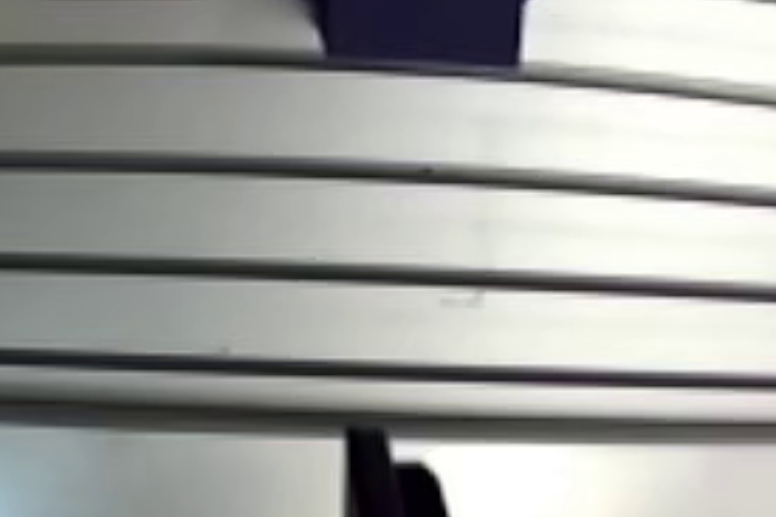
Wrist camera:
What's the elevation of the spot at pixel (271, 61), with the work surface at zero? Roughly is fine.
It's 0 cm up.

